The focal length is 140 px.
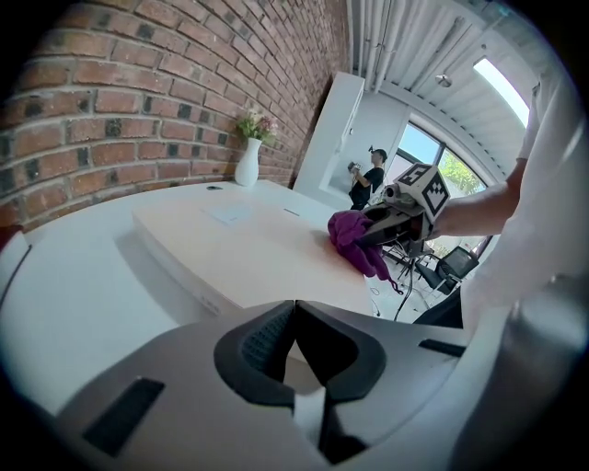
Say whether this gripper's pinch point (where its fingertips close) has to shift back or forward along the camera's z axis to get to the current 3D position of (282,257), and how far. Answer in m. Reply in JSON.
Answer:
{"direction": "forward", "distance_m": 0.058}

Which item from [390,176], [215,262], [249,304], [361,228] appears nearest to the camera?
[249,304]

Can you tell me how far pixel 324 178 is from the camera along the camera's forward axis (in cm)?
136.0

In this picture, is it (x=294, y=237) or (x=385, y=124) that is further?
(x=385, y=124)

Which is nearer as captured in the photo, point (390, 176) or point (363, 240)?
point (363, 240)

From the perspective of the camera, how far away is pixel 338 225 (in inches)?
8.85

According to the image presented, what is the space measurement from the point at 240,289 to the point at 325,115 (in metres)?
1.532

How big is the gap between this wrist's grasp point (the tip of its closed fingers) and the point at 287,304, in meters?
0.019

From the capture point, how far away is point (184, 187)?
37.6 cm

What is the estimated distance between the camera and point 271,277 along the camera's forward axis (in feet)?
0.456

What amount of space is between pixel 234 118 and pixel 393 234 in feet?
2.187

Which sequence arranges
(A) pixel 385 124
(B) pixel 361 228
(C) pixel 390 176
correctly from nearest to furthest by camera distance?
(B) pixel 361 228 → (A) pixel 385 124 → (C) pixel 390 176

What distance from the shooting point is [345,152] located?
2.229 meters

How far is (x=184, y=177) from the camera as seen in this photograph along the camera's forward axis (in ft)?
1.271

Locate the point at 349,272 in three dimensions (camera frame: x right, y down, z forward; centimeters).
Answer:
(7.4, 5.3, 18.2)

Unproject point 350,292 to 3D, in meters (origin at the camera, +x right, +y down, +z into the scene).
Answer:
(0.063, 0.067, 0.149)

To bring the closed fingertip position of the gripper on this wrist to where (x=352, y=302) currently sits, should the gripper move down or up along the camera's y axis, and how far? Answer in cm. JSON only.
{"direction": "down", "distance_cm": 2.1}

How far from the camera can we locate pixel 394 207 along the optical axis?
0.709ft

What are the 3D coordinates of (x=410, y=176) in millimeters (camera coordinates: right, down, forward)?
(199, -101, 190)

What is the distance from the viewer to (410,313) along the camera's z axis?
4.649 feet

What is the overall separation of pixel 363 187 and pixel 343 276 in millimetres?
2075

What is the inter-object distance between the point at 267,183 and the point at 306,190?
681 mm

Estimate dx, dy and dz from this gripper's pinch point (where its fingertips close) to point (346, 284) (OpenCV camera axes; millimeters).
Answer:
(53, 7, 46)

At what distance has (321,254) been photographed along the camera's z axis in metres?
0.203

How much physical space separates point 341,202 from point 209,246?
4.525 feet

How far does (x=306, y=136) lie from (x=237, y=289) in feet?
4.945

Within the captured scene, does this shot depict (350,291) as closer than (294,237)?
Yes
